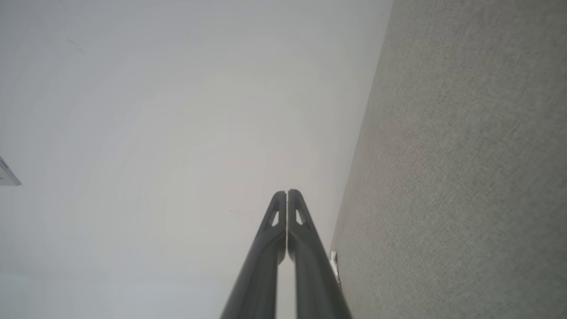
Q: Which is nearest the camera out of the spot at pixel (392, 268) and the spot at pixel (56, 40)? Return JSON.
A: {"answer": "spot at pixel (392, 268)"}
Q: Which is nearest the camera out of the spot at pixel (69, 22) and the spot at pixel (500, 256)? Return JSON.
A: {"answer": "spot at pixel (500, 256)"}
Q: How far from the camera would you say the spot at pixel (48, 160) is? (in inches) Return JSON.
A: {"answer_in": 23.4}
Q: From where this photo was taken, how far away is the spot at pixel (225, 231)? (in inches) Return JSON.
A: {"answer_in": 29.2}
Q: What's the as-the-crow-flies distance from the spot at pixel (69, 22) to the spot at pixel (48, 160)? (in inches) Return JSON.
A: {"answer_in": 15.5}
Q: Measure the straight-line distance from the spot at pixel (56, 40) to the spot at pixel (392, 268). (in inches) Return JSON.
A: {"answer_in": 31.1}
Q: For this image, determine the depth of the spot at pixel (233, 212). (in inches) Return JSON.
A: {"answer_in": 27.9}
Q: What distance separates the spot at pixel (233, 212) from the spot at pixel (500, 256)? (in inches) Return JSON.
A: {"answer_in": 25.9}
